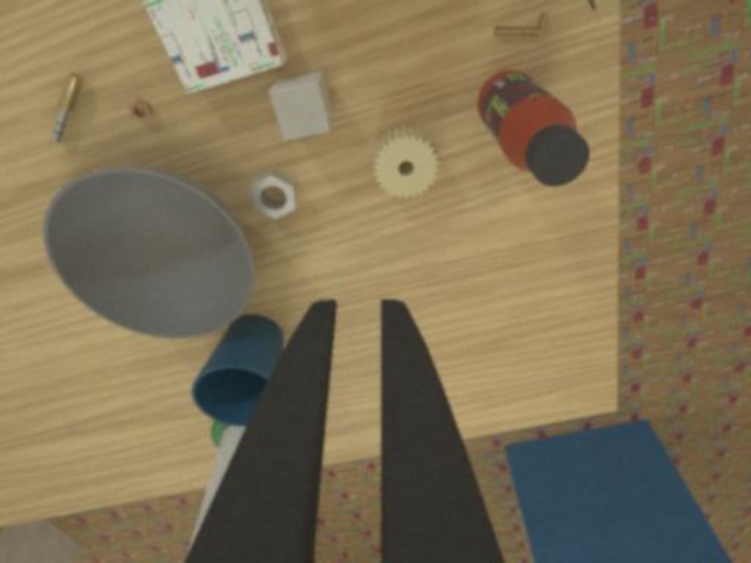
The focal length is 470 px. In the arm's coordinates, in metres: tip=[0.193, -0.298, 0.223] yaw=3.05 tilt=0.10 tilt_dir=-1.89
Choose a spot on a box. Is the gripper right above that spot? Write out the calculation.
Box: pixel (216, 38)
Spot straight below the gripper: (364, 94)
Offset right in the picture: about -0.092 m
Offset up in the picture: about 0.041 m
Picture right, in the arm's axes = (cos(yaw), sin(yaw)) = (cos(3.05), sin(3.05)) = (-0.996, 0.091)
Picture up, in the arm's axes = (-sin(yaw), cos(yaw)) = (-0.091, -0.996)
Move = offset right * picture right + offset up * picture up = -0.092 * (-0.996, 0.091) + 0.041 * (-0.091, -0.996) = (0.088, -0.049) m
Target = tip + move = (0.193, -0.298) + (0.088, -0.049) = (0.281, -0.347) m
Distance to move = sqrt(0.088^2 + (-0.049)^2) = 0.101 m
Lined up (within 0.02 m)? 0.101 >= 0.02, so no
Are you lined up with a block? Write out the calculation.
Block: pixel (302, 106)
Spot straight below the gripper: (364, 94)
Offset right in the picture: about -0.040 m
Offset up in the picture: about 0.001 m
Picture right, in the arm's axes = (cos(yaw), sin(yaw)) = (cos(3.05), sin(3.05)) = (-0.996, 0.091)
Picture up, in the arm's axes = (-sin(yaw), cos(yaw)) = (-0.091, -0.996)
Move = offset right * picture right + offset up * picture up = -0.040 * (-0.996, 0.091) + 0.001 * (-0.091, -0.996) = (0.040, -0.005) m
Target = tip + move = (0.193, -0.298) + (0.040, -0.005) = (0.233, -0.303) m
Distance to move = sqrt(0.040^2 + (-0.005)^2) = 0.040 m
Lined up (within 0.02 m)? 0.040 >= 0.02, so no
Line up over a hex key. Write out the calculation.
Hex key: pixel (524, 30)
Spot straight below the gripper: (364, 94)
Offset right in the picture: about 0.108 m
Offset up in the picture: about 0.041 m
Picture right, in the arm's axes = (cos(yaw), sin(yaw)) = (cos(3.05), sin(3.05)) = (-0.996, 0.091)
Picture up, in the arm's axes = (-sin(yaw), cos(yaw)) = (-0.091, -0.996)
Move = offset right * picture right + offset up * picture up = 0.108 * (-0.996, 0.091) + 0.041 * (-0.091, -0.996) = (-0.111, -0.031) m
Target = tip + move = (0.193, -0.298) + (-0.111, -0.031) = (0.082, -0.329) m
Distance to move = sqrt((-0.111)^2 + (-0.031)^2) = 0.115 m
Lined up before moving (within 0.02 m)? 0.115 >= 0.02, so no
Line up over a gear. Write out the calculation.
Gear: pixel (407, 173)
Spot straight below the gripper: (364, 94)
Offset right in the picture: about 0.031 m
Offset up in the picture: about -0.052 m
Picture right, in the arm's axes = (cos(yaw), sin(yaw)) = (cos(3.05), sin(3.05)) = (-0.996, 0.091)
Picture up, in the arm's axes = (-sin(yaw), cos(yaw)) = (-0.091, -0.996)
Move = offset right * picture right + offset up * picture up = 0.031 * (-0.996, 0.091) + (-0.052) * (-0.091, -0.996) = (-0.026, 0.055) m
Target = tip + move = (0.193, -0.298) + (-0.026, 0.055) = (0.167, -0.243) m
Distance to move = sqrt((-0.026)^2 + 0.055^2) = 0.061 m
Lined up before moving (within 0.02 m)? 0.061 >= 0.02, so no
